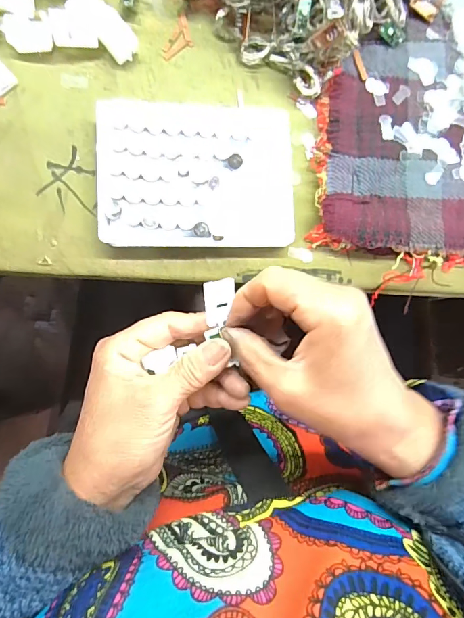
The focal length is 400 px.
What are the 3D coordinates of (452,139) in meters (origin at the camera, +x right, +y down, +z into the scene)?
(0.167, -0.128, 0.306)

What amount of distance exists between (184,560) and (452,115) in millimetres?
358

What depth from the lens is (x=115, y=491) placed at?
0.229 metres

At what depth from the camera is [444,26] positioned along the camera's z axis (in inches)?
12.06

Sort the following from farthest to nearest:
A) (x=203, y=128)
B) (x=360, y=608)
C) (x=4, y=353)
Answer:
(x=4, y=353) > (x=203, y=128) > (x=360, y=608)

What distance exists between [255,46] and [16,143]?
0.184m

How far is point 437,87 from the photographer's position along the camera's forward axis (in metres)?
0.306

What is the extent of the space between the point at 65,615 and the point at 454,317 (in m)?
1.114

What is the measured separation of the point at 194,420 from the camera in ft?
1.368

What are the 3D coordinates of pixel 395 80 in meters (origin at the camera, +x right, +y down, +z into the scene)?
(0.121, -0.170, 0.299)

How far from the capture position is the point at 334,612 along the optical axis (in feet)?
0.618

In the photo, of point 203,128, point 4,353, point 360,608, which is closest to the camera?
point 360,608

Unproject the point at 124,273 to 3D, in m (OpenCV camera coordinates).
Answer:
(-0.073, -0.024, 0.274)

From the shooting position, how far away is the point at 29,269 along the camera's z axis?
26.3 centimetres

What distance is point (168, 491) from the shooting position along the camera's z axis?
326 mm

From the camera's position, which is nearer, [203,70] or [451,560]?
[451,560]

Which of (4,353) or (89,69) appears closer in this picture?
(89,69)

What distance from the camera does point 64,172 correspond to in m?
0.272

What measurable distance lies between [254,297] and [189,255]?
7.3cm

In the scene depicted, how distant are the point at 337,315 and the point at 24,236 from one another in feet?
0.669

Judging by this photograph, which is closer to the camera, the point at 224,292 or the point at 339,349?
the point at 339,349

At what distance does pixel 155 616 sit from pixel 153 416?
9.6 centimetres

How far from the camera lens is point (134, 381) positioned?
236 millimetres
